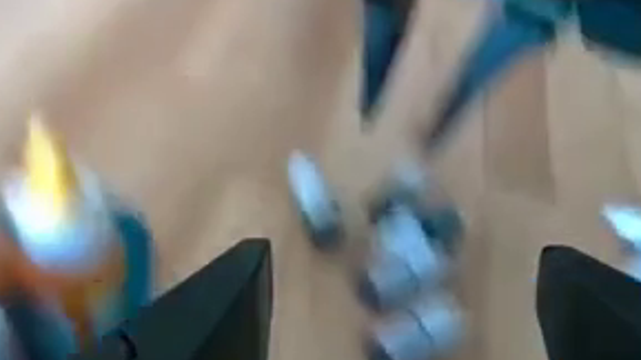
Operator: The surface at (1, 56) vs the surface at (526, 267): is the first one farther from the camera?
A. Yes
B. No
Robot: A
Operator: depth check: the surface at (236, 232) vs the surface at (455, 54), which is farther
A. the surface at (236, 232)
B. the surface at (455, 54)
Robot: B
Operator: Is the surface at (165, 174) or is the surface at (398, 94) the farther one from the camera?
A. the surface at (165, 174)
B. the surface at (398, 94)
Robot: B
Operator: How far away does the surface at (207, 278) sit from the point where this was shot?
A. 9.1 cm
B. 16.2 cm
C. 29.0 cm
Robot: A
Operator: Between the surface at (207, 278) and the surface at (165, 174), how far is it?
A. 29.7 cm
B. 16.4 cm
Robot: A
